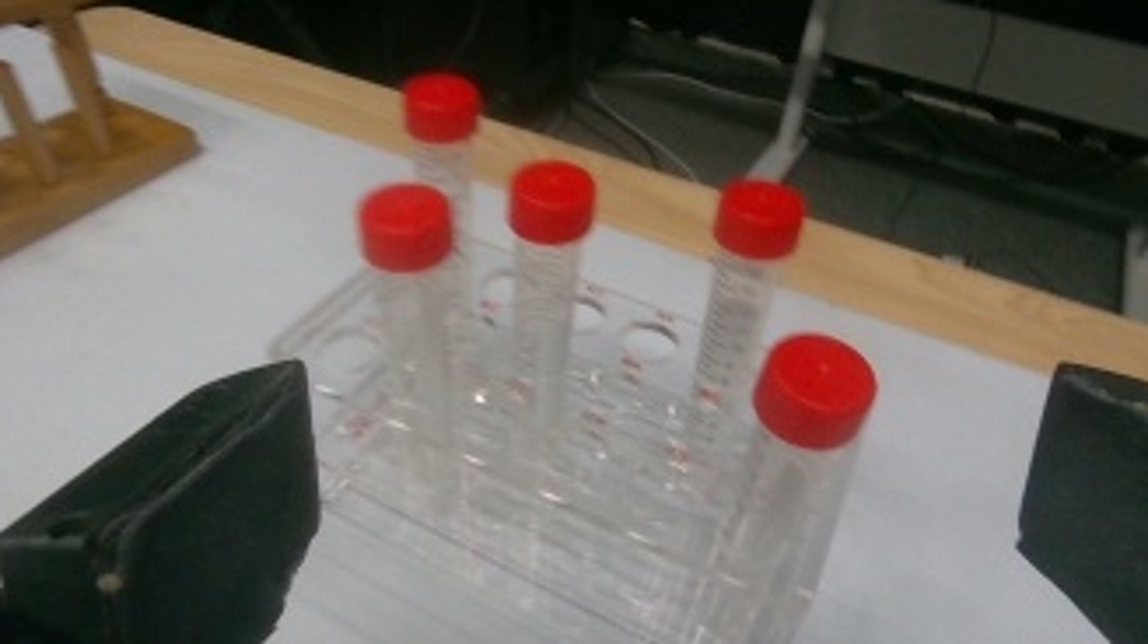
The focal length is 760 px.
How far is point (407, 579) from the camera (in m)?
0.241
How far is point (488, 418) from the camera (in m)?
0.201
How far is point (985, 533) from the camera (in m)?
0.270
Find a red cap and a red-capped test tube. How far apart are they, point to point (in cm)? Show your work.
Red cap: pixel (817, 383), depth ≈ 13.6 cm
Red-capped test tube: pixel (551, 187), depth ≈ 17.6 cm
Gap in the image plane ≈ 6.6 cm
Depth gap = 17.6 - 13.6 = 4.0 cm
Straight-line distance = sqrt(gap in the image plane^2 + depth gap^2) = sqrt(6.6^2 + 4.0^2) = 7.7 cm
